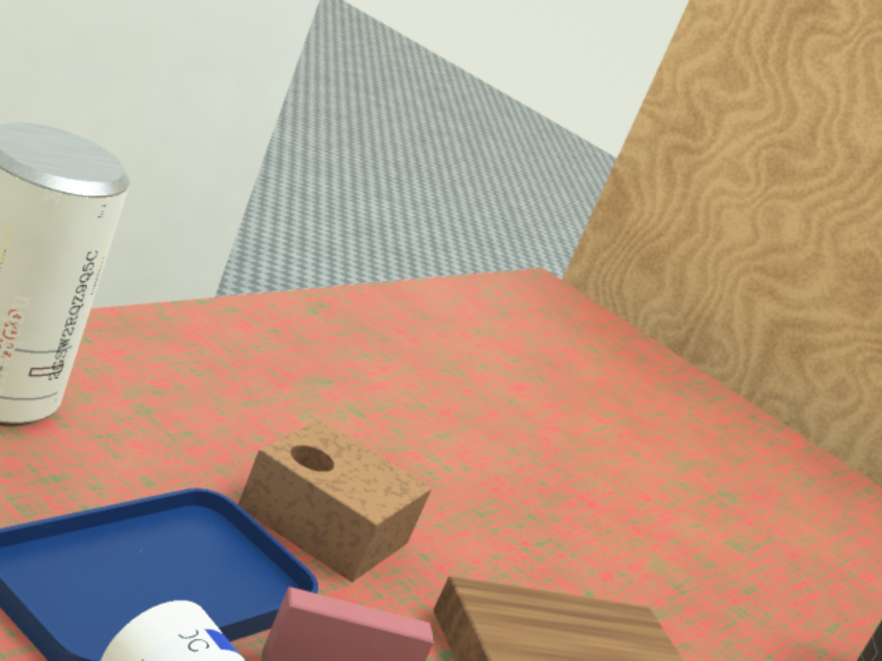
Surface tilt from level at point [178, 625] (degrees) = 11
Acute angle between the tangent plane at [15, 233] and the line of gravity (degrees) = 0
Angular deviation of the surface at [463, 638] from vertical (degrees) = 0
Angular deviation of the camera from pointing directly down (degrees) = 69
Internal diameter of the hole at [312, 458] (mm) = 21
